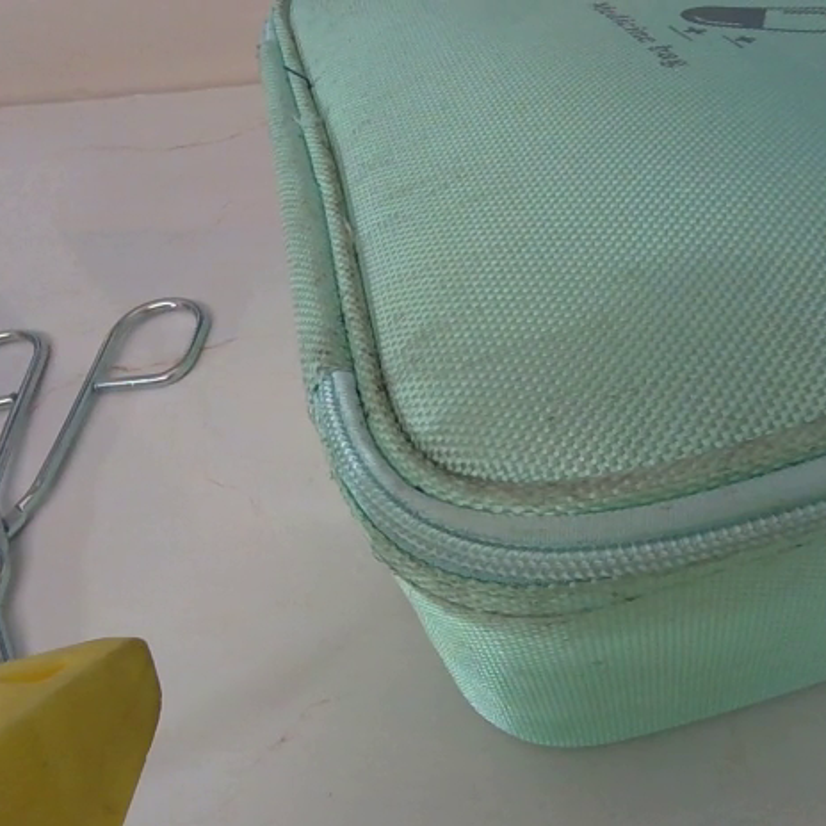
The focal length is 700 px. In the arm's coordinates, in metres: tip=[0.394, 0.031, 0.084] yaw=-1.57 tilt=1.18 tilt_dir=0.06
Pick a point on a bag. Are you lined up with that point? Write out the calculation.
Bag: at (693, 321)
Where the gripper would land if lowered straight down: (550, 802)
Gap right in the image: about 0.032 m
Gap up in the image: about 0.044 m
Image right, in the arm's axes = (cos(yaw), sin(yaw)) = (cos(-1.57), sin(-1.57)) = (0.001, -1.000)
Image up, in the arm's axes = (-sin(yaw), cos(yaw)) = (1.000, 0.001)
Move = gap right * image right + gap up * image up = 0.032 * (0.001, -1.000) + 0.044 * (1.000, 0.001) = (0.044, -0.032) m
New position = tip + move = (0.394, 0.031) + (0.044, -0.032) = (0.438, -0.001) m
Distance to move = sqrt(0.044^2 + (-0.032)^2) = 0.054 m
Lined up (within 0.02 m)? 0.054 >= 0.02, so no
